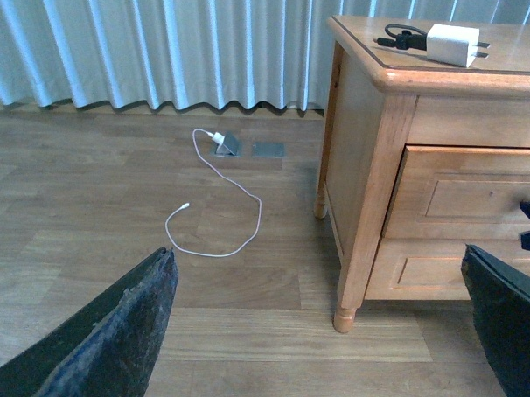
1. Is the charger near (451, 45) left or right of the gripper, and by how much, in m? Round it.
right by 0.17 meters
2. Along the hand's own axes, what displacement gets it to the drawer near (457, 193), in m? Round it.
right by 0.24 meters / down by 0.17 meters / forward by 0.33 meters
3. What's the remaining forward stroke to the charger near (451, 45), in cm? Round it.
32 centimeters
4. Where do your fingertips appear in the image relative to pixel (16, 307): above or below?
above
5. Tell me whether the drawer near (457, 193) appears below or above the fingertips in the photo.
above
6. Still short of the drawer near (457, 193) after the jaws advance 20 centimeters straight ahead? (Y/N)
Y
